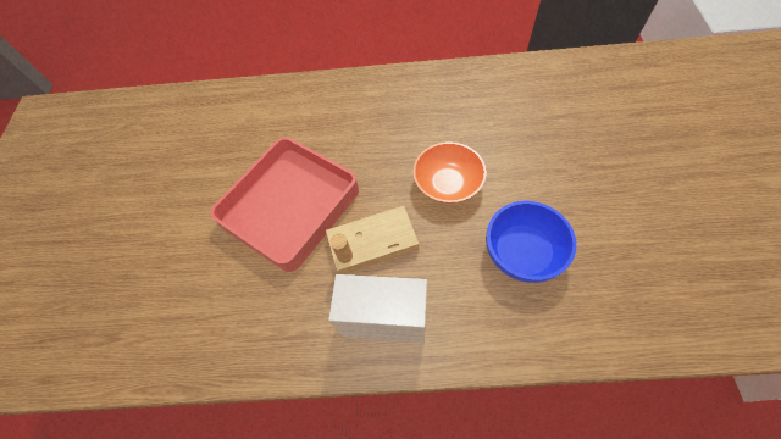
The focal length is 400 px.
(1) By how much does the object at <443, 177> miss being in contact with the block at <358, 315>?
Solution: 0.144 metres
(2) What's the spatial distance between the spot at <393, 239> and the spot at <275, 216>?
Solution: 0.198 metres
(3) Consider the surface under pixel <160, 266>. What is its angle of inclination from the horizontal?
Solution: 0 degrees
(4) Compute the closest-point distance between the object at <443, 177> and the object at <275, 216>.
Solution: 0.090 metres
